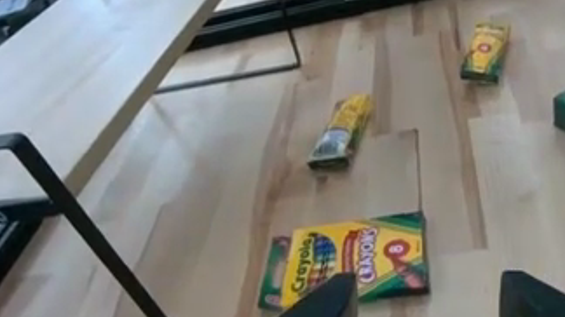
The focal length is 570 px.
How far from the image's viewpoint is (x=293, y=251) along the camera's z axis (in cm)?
40.7

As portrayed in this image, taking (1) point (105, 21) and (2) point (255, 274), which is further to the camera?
(1) point (105, 21)

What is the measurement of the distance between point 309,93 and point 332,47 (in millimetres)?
99

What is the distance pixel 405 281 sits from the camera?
348 millimetres

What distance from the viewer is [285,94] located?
0.626m

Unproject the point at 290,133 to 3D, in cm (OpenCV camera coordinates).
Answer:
(1.0, -2.4, 55.8)

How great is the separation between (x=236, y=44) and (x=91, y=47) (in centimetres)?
33.7

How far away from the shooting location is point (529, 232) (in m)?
0.356

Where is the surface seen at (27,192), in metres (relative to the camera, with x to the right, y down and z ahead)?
(-0.124, 0.018, 0.304)

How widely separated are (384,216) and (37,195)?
8.64 inches

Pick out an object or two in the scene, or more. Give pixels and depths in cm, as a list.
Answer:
- crayon box (346, 258): 38.2 cm

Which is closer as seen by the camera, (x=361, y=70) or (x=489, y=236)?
(x=489, y=236)

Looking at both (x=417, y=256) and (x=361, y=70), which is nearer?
(x=417, y=256)

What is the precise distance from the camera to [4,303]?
48.8cm

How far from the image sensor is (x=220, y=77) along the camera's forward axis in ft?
2.341

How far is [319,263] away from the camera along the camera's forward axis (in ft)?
1.272

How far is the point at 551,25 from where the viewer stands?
0.564 m

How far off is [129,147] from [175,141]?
2.18 inches
